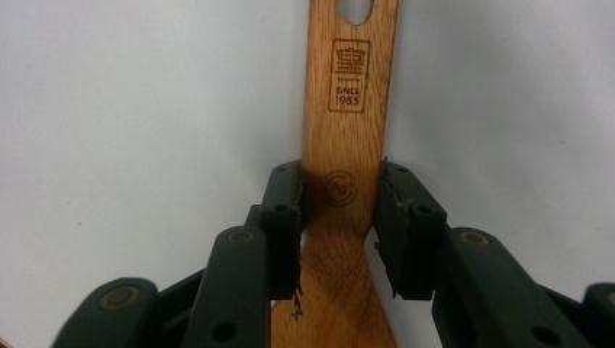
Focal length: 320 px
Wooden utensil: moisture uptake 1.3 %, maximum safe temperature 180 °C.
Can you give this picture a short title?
Gripper Holding a Wooden Utensil

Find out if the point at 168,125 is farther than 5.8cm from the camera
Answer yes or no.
Yes

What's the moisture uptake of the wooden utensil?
The wooden utensil's moisture uptake is 1.3 %.

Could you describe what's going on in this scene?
Two dark gripper fingers close in on either side of a flat brown wooden utensil, which has a hole at its top end and engraved markings on its surface. Behind it is a plain, pale surface with soft shadows.

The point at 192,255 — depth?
~11.6cm

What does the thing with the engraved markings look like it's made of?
It seems to be made of wood, with a visible grain.

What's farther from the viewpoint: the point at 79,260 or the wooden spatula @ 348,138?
The point at 79,260

